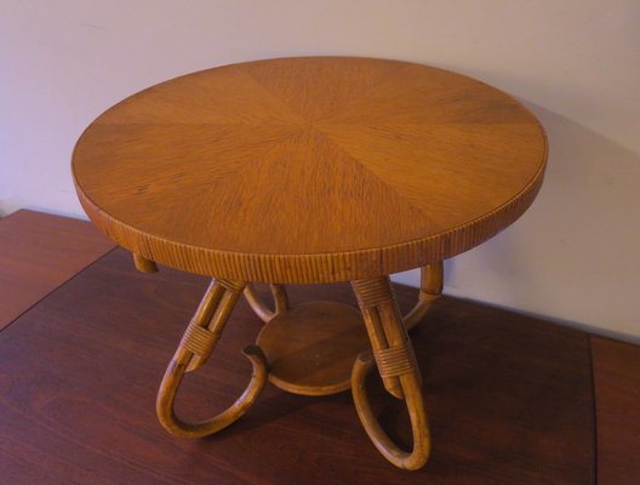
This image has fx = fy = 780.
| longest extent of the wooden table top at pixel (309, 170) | 23 inches |
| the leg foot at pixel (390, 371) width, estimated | 4 inches |
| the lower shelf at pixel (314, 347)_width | 7 inches |
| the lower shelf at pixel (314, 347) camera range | 52 inches |
